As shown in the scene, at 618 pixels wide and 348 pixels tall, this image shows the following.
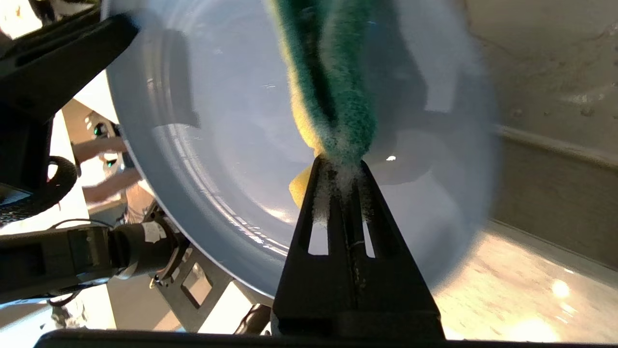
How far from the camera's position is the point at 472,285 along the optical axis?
22.7cm

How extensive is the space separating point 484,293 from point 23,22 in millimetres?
1022

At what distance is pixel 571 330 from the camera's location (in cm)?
19.5

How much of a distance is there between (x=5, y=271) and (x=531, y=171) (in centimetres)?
56.5

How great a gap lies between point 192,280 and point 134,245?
111 millimetres

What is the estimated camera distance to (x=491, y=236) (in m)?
0.208

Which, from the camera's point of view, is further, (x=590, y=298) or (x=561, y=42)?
(x=561, y=42)

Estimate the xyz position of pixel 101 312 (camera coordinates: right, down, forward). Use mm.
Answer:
(-867, 575, 1264)

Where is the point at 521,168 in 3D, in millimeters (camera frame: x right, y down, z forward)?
(207, -5, 304)

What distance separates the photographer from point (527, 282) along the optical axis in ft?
0.663

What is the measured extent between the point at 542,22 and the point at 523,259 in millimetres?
249

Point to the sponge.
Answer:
[333, 96]

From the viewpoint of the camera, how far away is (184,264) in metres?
0.529

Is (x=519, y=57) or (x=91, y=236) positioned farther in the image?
(x=91, y=236)

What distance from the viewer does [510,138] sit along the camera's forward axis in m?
0.345

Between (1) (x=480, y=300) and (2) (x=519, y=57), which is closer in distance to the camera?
(1) (x=480, y=300)

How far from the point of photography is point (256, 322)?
45.4 centimetres

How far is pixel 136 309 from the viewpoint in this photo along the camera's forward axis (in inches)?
53.61
